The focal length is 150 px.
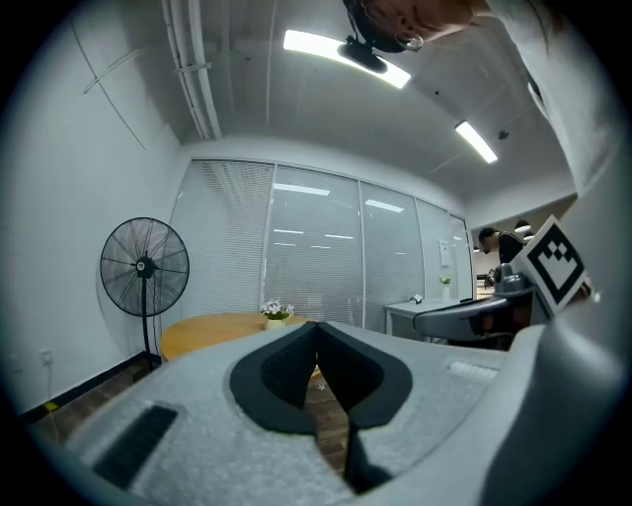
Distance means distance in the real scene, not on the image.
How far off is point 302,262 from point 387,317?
3.986 ft

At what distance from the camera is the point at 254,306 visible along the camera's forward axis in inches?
51.07

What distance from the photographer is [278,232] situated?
4.884ft

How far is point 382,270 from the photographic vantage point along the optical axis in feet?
5.69

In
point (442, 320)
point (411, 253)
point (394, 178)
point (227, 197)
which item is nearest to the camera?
point (442, 320)

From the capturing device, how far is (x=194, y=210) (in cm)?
128.5

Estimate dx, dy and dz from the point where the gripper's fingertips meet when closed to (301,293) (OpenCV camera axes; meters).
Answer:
(-0.147, 0.379, 1.330)

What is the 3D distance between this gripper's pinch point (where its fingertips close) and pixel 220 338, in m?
0.78

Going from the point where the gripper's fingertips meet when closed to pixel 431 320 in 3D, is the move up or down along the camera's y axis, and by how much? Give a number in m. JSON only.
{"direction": "down", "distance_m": 0.020}

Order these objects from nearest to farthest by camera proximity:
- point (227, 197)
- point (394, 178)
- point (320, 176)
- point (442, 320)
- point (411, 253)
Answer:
point (442, 320) → point (227, 197) → point (320, 176) → point (411, 253) → point (394, 178)

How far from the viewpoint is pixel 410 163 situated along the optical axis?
2.36 meters

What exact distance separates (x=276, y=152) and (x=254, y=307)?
1814 mm

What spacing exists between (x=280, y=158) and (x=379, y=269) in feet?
6.00

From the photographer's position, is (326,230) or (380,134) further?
(380,134)

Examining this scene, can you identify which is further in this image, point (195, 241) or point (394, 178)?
point (394, 178)

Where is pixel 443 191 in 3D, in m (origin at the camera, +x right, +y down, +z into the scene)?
(2.847, -1.296, 2.586)

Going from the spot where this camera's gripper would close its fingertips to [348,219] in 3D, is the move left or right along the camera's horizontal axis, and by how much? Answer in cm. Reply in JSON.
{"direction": "right", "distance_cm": 37.8}

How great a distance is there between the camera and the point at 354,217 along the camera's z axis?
176.4 cm

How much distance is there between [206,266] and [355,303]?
157.4 cm

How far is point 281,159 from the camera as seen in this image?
1659mm

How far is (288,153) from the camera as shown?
1702mm

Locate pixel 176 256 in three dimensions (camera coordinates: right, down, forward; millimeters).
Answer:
(-1219, 61, 1023)

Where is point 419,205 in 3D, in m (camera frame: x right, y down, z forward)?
(1.759, -0.756, 2.187)

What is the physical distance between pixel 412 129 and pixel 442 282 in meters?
2.67

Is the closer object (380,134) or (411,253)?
(411,253)

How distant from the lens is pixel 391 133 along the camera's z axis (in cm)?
218.5

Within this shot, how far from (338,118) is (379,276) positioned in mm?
2466
